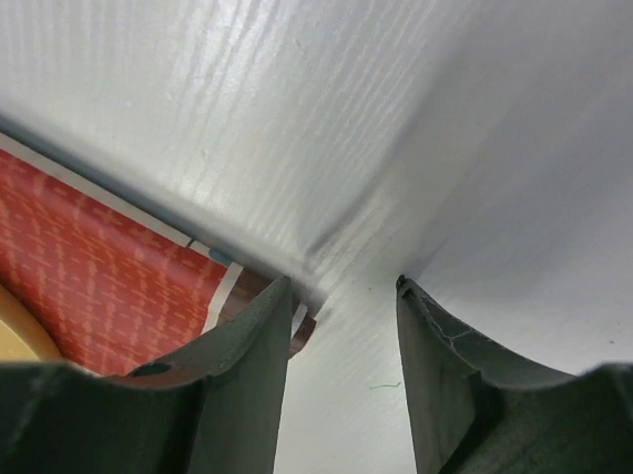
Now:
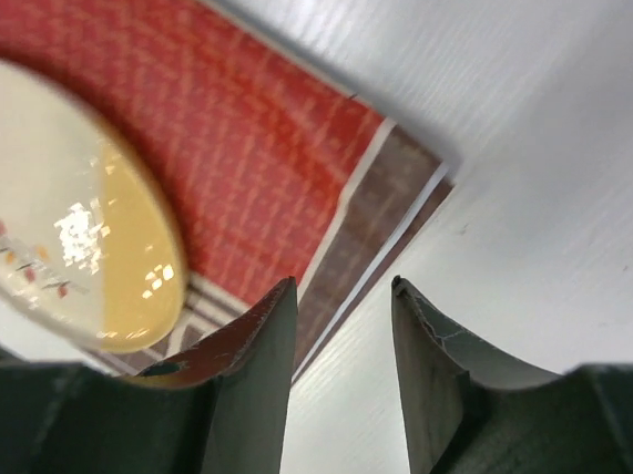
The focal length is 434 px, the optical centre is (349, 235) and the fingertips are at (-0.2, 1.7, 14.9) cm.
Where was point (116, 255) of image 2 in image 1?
out of view
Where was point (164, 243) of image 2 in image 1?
[21, 344]
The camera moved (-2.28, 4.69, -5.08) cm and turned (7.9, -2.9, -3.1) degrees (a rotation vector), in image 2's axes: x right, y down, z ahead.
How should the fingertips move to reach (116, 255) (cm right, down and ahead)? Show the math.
Same point in image 1: out of view, so can't triangulate
Depth by eye: about 26.6 cm
Right of the camera = (x - centre x) * depth / focal length = (116 - 349) * 26.6 / 434 = -14.3 cm
Down from the camera = (y - centre y) * depth / focal length = (255 - 235) * 26.6 / 434 = 1.2 cm
Offset = (right, down, depth) - fingertips = (-14.3, 1.2, 26.6) - (-0.2, 1.7, 14.9) = (-14.1, -0.5, 11.7) cm
Between the fingers? no
